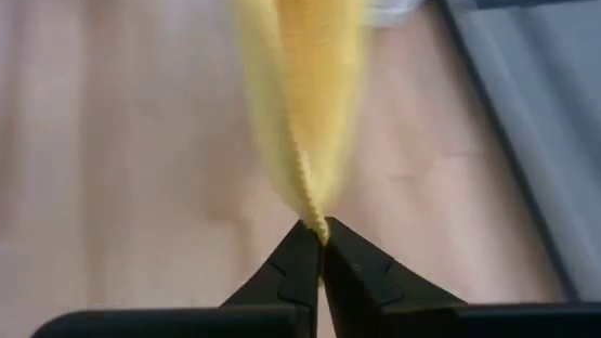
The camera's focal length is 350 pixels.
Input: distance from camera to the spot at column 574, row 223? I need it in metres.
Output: 0.295 m
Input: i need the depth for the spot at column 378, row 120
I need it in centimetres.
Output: 32.3 cm
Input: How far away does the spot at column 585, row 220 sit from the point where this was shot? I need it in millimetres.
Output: 304 mm
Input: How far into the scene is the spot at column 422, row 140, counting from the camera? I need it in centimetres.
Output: 32.0 cm
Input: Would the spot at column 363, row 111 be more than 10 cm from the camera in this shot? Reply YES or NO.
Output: YES
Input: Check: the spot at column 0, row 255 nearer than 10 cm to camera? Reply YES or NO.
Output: NO
